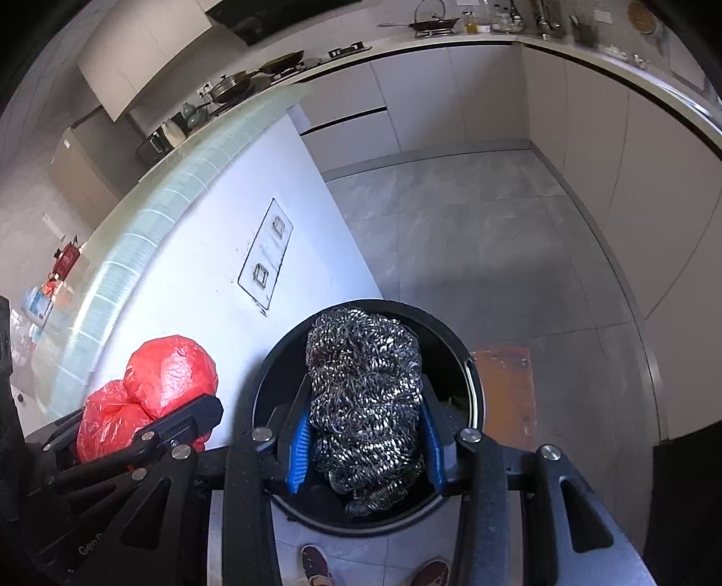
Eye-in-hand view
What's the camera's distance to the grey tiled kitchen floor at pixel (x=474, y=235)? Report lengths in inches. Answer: Approximately 44.7 inches
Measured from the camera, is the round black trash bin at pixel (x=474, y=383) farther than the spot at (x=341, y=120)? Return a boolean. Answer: False
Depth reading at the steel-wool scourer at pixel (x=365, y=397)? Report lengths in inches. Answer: Approximately 3.8 inches
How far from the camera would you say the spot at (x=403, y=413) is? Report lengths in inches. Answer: Approximately 3.8 inches
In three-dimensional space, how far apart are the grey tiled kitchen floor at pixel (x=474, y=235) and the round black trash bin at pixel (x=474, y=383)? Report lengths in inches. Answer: Approximately 42.3 inches
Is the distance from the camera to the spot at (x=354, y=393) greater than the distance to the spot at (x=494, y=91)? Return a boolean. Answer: False
